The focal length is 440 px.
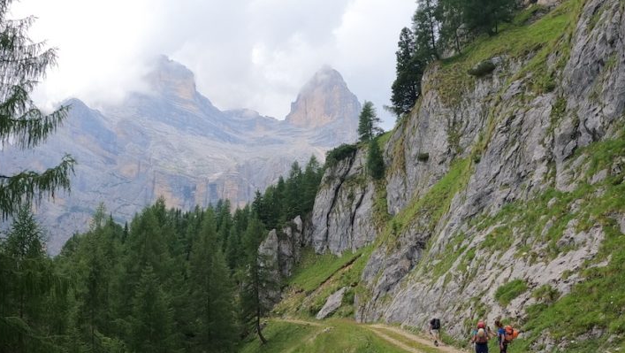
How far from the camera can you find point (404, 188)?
6110cm

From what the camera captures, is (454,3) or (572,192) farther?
(454,3)

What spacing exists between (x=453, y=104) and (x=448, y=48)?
15.1m

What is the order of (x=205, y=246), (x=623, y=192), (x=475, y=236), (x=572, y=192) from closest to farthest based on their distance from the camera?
(x=623, y=192) → (x=572, y=192) → (x=475, y=236) → (x=205, y=246)

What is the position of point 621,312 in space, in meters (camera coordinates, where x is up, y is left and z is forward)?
(-4.13, -9.29, 14.61)

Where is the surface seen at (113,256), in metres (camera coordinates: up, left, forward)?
(-8.96, 22.39, 46.72)

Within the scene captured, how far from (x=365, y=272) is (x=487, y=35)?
35802 mm

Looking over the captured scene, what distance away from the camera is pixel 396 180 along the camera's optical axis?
63.6m

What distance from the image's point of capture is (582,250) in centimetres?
1929

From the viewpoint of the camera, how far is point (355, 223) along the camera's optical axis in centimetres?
7126

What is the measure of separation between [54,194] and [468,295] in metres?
22.4

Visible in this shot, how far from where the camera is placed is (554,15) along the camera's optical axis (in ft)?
179

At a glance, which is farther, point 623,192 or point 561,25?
point 561,25

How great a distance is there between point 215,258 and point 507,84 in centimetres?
3064

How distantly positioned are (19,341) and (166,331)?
25.6m

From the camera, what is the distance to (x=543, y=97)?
3211cm

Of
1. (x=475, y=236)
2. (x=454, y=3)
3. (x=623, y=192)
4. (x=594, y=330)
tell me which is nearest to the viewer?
(x=594, y=330)

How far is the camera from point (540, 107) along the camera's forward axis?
31678mm

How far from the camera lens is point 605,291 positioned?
16.1 metres

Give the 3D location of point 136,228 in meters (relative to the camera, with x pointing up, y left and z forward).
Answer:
(-7.79, 26.28, 62.31)

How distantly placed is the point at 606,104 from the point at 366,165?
51834 mm

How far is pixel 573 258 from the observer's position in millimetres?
19418
